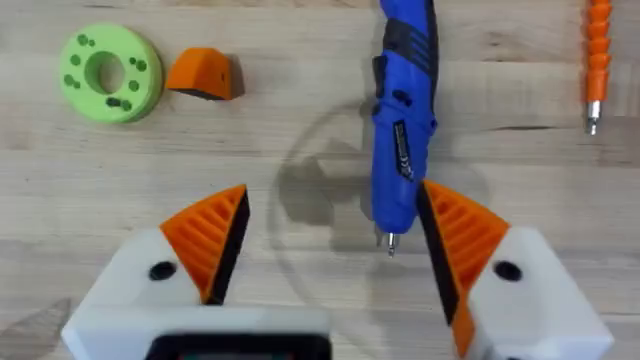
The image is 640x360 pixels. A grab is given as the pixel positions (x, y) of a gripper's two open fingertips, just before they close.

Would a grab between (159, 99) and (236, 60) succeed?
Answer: Yes

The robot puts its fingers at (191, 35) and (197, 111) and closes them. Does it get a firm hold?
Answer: Yes

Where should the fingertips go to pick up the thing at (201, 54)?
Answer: [[169, 29], [222, 118]]

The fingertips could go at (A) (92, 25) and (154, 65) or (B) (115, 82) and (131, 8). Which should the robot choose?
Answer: B

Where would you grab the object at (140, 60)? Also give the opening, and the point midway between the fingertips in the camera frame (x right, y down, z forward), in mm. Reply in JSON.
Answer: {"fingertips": [[117, 73], [128, 17]], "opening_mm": 52, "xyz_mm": [-189, -121, 343]}

